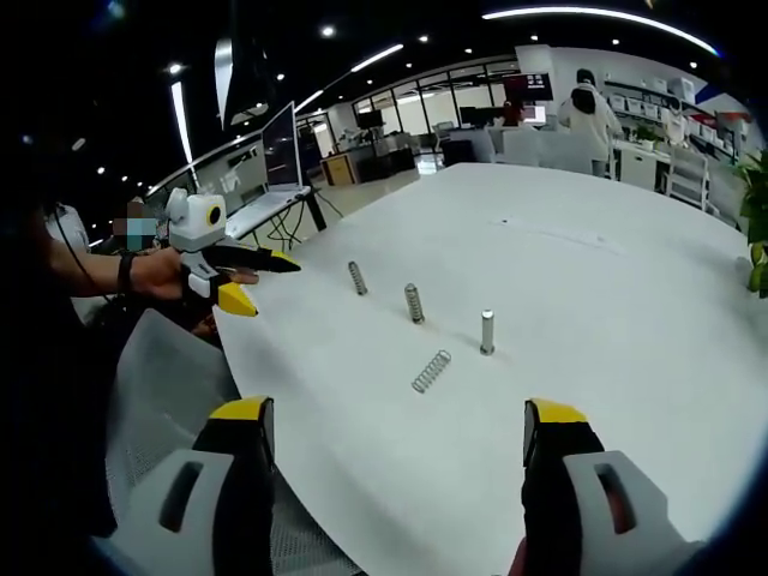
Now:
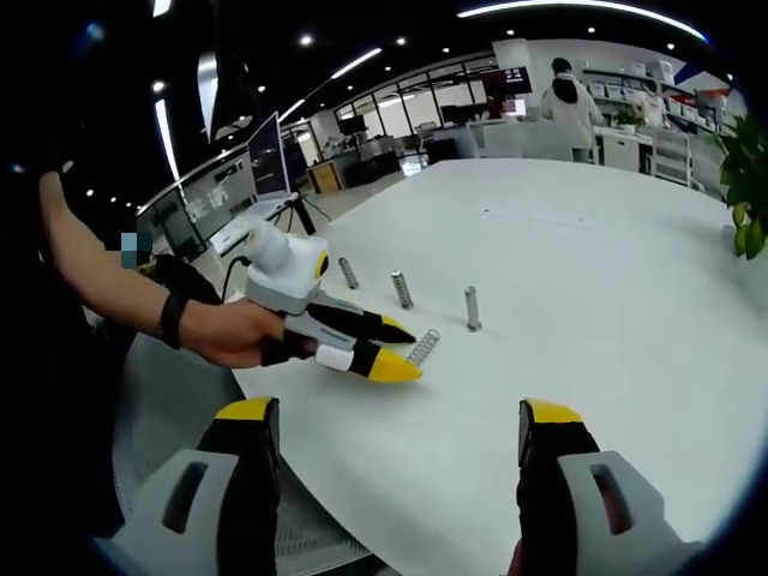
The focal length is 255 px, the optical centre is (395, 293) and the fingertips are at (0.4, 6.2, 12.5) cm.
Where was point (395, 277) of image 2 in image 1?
[408, 291]
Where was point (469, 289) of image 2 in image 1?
[488, 315]
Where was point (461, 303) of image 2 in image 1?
[476, 323]
